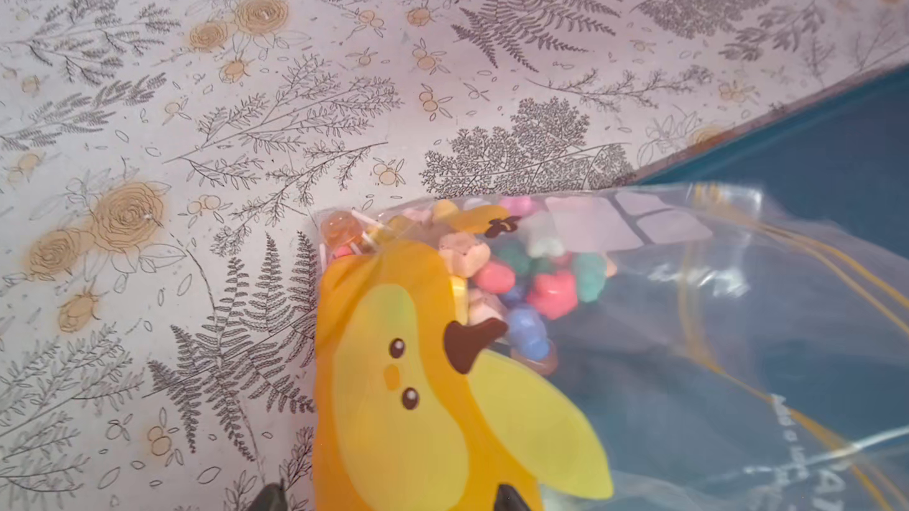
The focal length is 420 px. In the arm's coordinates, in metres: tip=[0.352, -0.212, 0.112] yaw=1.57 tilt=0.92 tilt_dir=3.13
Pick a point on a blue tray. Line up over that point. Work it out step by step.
Blue tray: at (886, 160)
Where the gripper would land: (390, 490)
Error right in the image ≈ 0.296 m
Error up in the image ≈ 0.165 m
Image right, in the arm's axes = (cos(yaw), sin(yaw)) = (cos(1.57), sin(1.57)) = (0.001, 1.000)
Image up, in the arm's axes = (-sin(yaw), cos(yaw)) = (-1.000, 0.001)
Move = error right * image right + error up * image up = 0.296 * (0.001, 1.000) + 0.165 * (-1.000, 0.001) = (-0.165, 0.296) m
Target = tip + move = (0.352, -0.212) + (-0.165, 0.296) = (0.187, 0.084) m
Distance to move = sqrt((-0.165)^2 + 0.296^2) = 0.339 m
Lined up before moving (within 0.02 m)? 0.339 >= 0.02, so no
